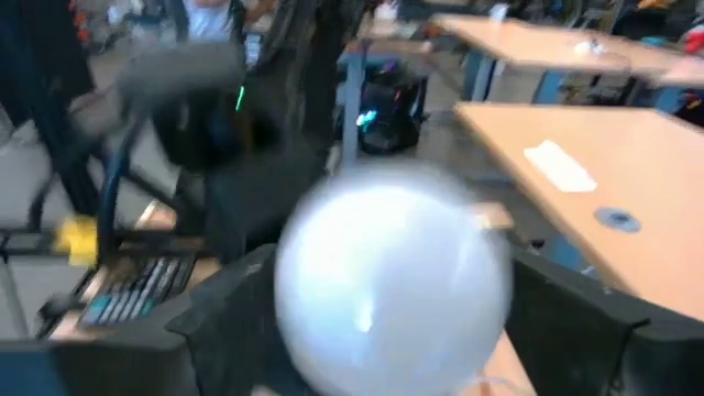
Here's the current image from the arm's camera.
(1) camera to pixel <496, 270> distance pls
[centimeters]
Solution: 8.6 centimeters
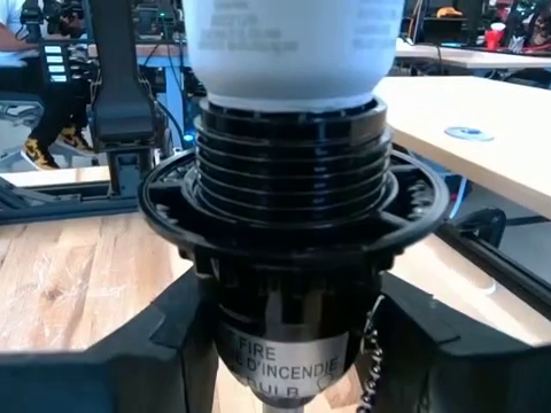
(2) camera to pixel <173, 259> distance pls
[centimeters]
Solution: 37.5 centimeters
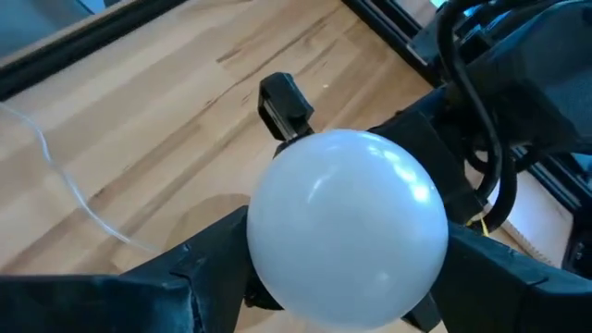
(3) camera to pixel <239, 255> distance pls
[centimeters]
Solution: 8.8 centimeters
